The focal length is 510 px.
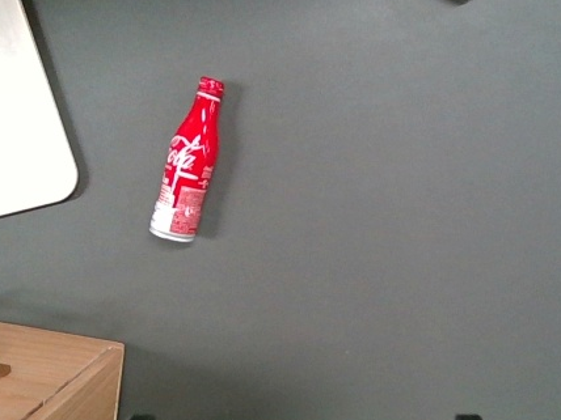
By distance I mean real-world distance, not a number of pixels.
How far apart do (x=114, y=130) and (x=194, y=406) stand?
363mm

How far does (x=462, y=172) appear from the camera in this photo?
1.981 feet

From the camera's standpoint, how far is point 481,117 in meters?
0.596

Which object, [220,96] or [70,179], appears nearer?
[220,96]

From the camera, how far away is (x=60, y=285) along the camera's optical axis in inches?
25.82

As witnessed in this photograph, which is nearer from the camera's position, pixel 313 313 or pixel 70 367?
pixel 70 367

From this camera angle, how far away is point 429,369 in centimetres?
62.7

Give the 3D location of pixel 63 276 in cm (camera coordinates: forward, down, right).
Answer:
(65.5, 8.5, -26.9)

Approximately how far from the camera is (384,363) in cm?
63.1

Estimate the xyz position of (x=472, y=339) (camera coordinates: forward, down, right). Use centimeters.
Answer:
(61.9, 16.7, 24.7)

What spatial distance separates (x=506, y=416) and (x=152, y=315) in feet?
1.580

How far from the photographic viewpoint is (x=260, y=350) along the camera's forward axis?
2.112ft

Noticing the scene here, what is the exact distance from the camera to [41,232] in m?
0.651

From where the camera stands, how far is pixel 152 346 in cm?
65.3

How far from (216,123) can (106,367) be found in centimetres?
31.0

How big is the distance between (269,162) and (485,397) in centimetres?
41.3

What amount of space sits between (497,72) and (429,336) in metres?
0.336

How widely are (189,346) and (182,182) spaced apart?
21.5 cm

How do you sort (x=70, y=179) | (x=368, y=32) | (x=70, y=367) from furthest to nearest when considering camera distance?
1. (x=70, y=179)
2. (x=368, y=32)
3. (x=70, y=367)

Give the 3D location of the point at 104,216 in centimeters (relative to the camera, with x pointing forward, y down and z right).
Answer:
(64.6, 0.9, -21.5)

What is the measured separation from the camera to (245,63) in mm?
618

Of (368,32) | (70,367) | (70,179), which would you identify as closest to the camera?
(70,367)
